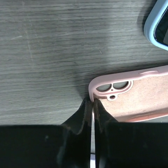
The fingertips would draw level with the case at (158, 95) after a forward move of 1.1 cm.
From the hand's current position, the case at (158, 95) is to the right.
